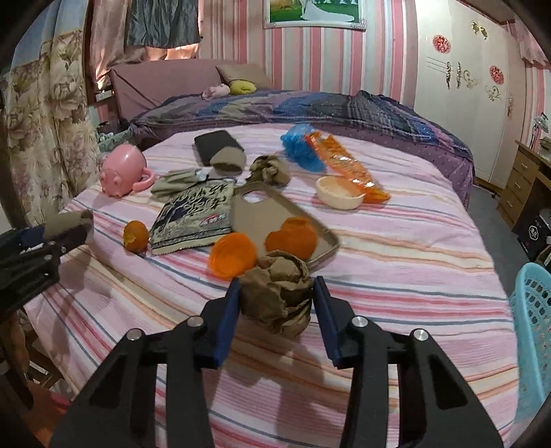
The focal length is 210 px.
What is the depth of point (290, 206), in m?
0.237
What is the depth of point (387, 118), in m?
0.775
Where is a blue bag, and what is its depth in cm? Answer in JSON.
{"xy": [301, 148], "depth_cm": 31.2}
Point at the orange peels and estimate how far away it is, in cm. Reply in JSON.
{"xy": [234, 255], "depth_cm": 17.0}
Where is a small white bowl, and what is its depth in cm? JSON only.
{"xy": [339, 196], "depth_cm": 23.0}
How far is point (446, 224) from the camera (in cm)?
20.4
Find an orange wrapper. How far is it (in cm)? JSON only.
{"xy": [347, 165], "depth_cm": 27.4}
